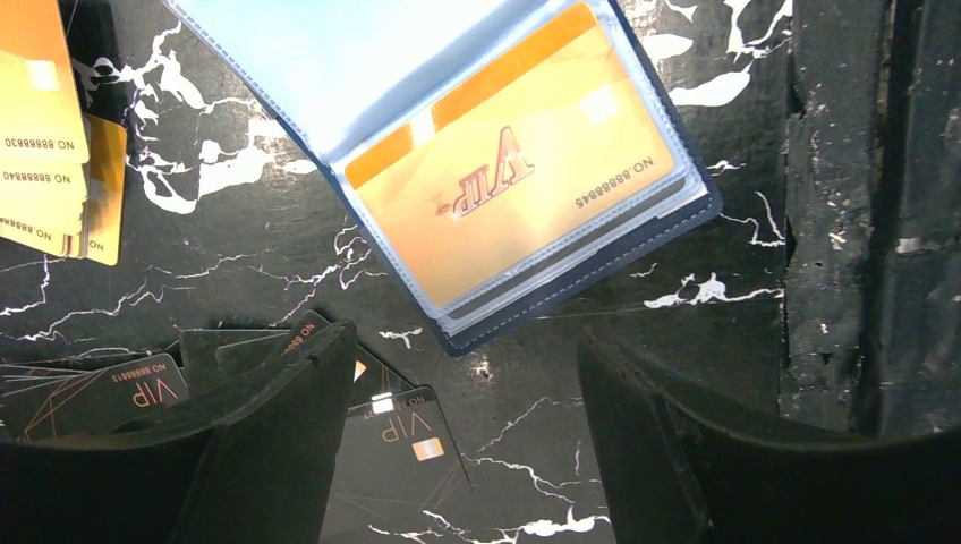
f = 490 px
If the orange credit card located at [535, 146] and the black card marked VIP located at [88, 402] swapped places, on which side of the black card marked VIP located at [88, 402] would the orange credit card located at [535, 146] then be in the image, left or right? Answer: Left
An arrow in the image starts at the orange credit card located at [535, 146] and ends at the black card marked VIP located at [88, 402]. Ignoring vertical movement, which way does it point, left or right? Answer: Left
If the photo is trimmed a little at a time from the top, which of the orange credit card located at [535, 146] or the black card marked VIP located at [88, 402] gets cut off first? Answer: The orange credit card
